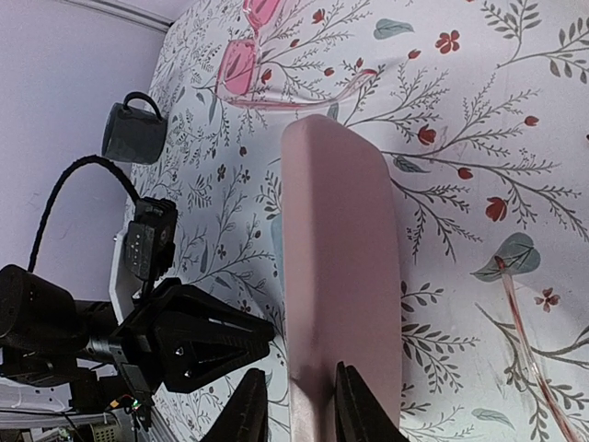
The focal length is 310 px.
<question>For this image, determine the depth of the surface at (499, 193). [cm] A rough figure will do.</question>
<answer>13 cm</answer>
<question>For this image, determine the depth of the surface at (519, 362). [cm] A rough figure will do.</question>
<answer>11 cm</answer>
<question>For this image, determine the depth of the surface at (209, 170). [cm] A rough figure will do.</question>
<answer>33 cm</answer>
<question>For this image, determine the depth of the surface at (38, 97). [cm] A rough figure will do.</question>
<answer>47 cm</answer>
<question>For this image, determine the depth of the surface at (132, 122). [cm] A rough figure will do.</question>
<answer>40 cm</answer>
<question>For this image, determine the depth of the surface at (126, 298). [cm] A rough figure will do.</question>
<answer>20 cm</answer>
